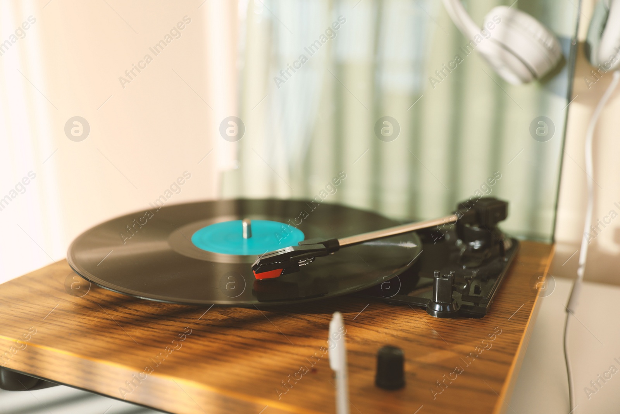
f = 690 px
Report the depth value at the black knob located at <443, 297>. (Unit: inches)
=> 20.0
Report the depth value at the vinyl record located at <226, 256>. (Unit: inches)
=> 23.2
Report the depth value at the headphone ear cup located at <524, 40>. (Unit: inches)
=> 25.6
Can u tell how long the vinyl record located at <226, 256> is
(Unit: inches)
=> 11.8
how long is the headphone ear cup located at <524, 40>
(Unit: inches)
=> 3.2
